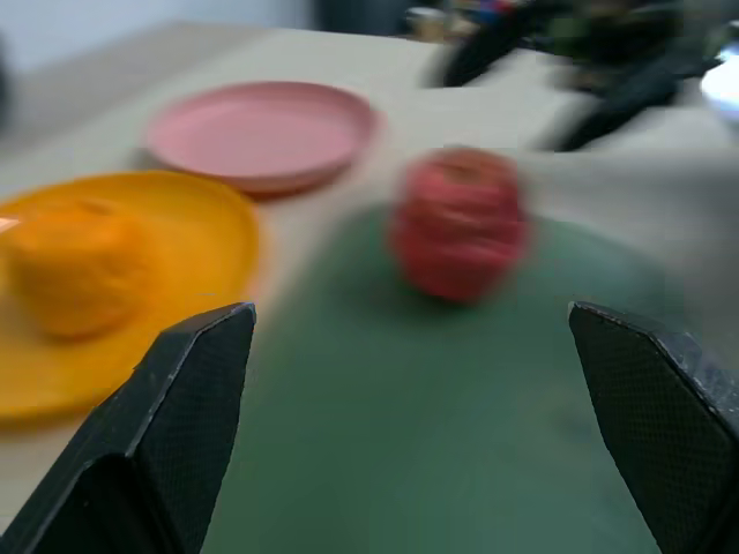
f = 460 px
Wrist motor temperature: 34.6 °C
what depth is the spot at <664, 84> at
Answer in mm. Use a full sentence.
The spot at <664, 84> is at a depth of 181 mm.

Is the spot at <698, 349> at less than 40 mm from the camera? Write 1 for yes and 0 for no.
0

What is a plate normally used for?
A plate is normally used for serving and holding food.

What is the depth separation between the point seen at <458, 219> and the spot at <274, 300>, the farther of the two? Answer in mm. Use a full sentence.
Seen from the camera, the spot at <274, 300> lies further off than the point seen at <458, 219> by about 47 mm.

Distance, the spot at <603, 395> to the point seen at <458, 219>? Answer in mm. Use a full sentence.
distance from the spot at <603, 395> to the point seen at <458, 219> is roughly 127 mm

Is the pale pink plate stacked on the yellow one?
No, they're apart.

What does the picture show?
A blurry view between two dark gripper fingers shows a table with a yellow plate, a pink plate, a large green surface, and rounded red and orange objects.

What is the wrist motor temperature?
The wrist motor temperature is 34.6 °C.

